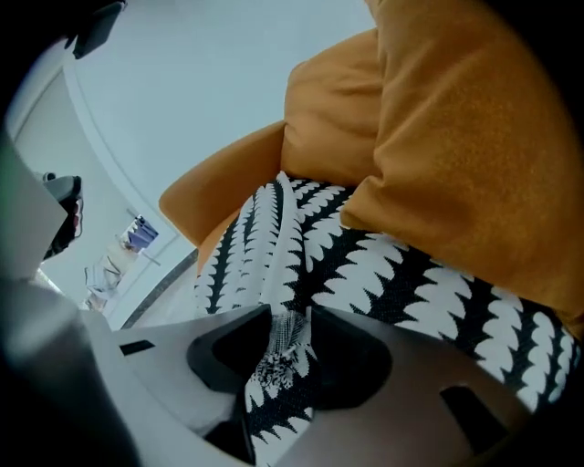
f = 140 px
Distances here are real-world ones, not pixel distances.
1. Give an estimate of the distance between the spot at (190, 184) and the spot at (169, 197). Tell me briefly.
I'd say 6.6 cm.
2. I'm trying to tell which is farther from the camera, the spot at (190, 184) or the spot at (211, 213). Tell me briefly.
Farther: the spot at (211, 213)
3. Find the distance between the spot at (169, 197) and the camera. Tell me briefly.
It's roughly 28.0 cm from the lens.
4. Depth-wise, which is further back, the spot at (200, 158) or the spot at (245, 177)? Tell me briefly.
It's the spot at (200, 158).
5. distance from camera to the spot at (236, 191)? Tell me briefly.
Close to 37.6 cm.
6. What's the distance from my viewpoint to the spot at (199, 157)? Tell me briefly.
Depth: 74.3 cm.
